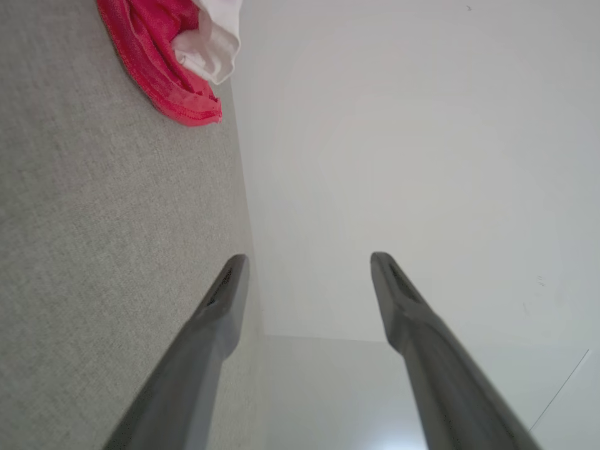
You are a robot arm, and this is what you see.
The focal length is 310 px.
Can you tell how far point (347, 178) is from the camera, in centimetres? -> 56.4 centimetres
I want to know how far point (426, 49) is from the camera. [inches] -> 17.0 inches
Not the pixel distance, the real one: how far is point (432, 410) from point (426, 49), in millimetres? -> 500 millimetres
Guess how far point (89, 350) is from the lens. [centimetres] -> 16.0 centimetres
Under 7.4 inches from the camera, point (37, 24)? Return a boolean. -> True
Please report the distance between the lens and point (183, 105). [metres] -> 0.199 metres
